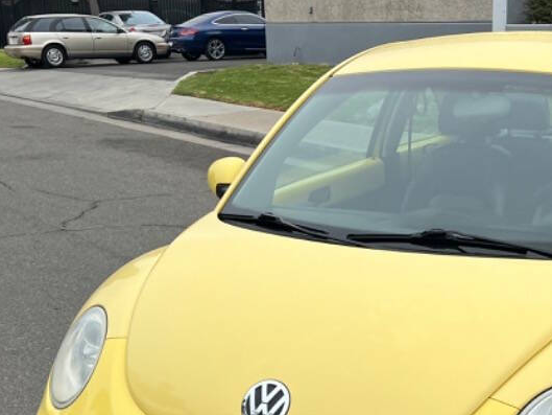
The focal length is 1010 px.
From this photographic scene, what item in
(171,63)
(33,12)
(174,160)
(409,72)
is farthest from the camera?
(33,12)

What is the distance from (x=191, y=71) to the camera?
2491 centimetres

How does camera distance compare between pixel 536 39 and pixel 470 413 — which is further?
pixel 536 39

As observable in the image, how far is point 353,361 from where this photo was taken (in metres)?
2.53

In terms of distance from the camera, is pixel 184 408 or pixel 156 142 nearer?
pixel 184 408

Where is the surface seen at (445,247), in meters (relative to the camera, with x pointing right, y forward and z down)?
(0.51, 3.03, 0.12)

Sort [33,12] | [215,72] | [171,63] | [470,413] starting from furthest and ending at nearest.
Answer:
1. [33,12]
2. [171,63]
3. [215,72]
4. [470,413]

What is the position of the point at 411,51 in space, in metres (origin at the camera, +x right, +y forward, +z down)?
(0.54, 4.03, -0.61)

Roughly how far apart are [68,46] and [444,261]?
26.5m

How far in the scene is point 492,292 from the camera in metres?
2.72

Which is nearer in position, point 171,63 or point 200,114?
point 200,114

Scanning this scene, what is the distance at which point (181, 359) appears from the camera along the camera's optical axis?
2.72 meters

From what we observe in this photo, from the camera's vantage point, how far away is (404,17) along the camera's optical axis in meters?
21.3

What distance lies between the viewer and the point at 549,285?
274cm

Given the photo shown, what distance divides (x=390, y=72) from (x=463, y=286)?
4.43 feet

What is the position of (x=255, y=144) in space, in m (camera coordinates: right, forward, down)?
(-0.26, 13.28, -0.80)

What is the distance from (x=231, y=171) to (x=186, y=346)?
4.63 feet

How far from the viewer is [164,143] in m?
13.7

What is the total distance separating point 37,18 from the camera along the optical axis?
28.1 m

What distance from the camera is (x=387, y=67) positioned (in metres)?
3.93

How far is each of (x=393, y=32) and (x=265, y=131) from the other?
9.04m

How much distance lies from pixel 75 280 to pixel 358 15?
17.0 meters

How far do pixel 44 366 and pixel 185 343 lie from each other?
248 centimetres
